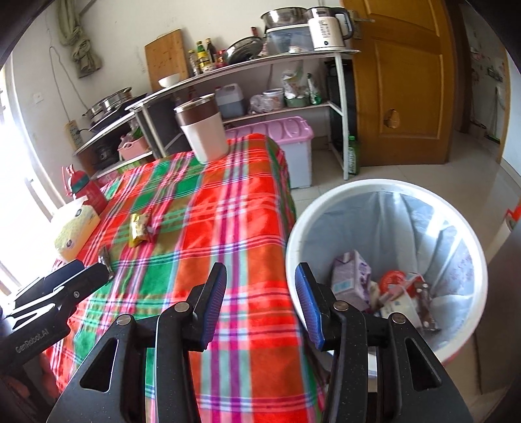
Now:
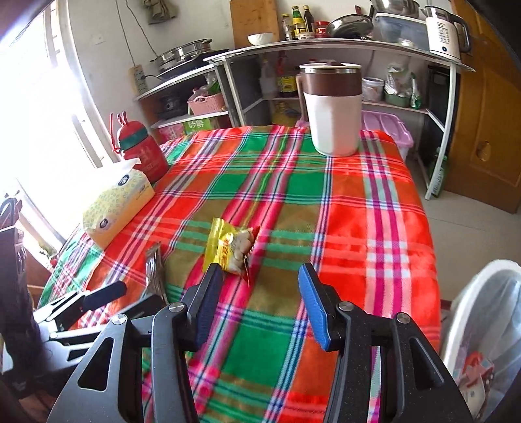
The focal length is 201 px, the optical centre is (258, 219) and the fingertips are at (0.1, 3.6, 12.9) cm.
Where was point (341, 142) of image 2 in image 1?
[211, 152]
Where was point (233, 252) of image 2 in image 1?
[139, 225]
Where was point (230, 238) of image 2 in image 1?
[137, 219]
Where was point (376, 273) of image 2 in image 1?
[222, 216]
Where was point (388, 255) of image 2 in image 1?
[232, 205]
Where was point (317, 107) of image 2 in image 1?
[189, 134]
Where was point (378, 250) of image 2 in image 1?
[225, 204]
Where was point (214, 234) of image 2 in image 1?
[131, 223]
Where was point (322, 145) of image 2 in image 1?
[200, 157]
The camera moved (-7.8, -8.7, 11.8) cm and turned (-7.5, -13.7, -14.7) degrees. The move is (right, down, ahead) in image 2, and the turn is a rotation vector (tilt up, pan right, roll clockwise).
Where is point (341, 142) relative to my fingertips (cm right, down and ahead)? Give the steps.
In image 1: (211, 152)
Lens distortion: too large to triangulate
Depth ≈ 25.1 cm
Right of the camera ≈ 11.6 cm
Down from the camera ≈ -10.8 cm
From the fingertips = (right, down, depth) - fingertips = (11.6, -10.8, 25.1) - (0.1, 3.6, 12.9) = (11.5, -14.4, 12.2) cm
Is that point where the fingertips would close? no
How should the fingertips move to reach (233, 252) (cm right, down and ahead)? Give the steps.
In image 1: (139, 225)
Lens distortion: large, but it mostly cancels out here
Without the rotation = (139, 225) rotated by (7.5, 13.7, 14.7) degrees = (201, 177)
Parallax in y = 177 - 252 = -75 px
Pixels from centre = 177 - 219 = -42 px
Depth = (focal length × move down - pixels from centre × move ahead) / parallax = (201 × (-8.7) - (-42) × 11.8) / (-75) = (-1748.7 - (-495.6)) / (-75) = -1253.1 / (-75) = 16.7 cm
Right of the camera = (x - centre x) × depth / focal length = (233 - 258) × 16.7 / 201 = -2.1 cm
Down from the camera = (y - centre y) × depth / focal length = (252 - 219) × 16.7 / 201 = 2.7 cm
From the fingertips = (right, down, depth) - fingertips = (-2.1, 2.7, 16.7) - (0.1, 3.6, 12.9) = (-2.2, -0.9, 3.8) cm
Is that point where the fingertips would close? no
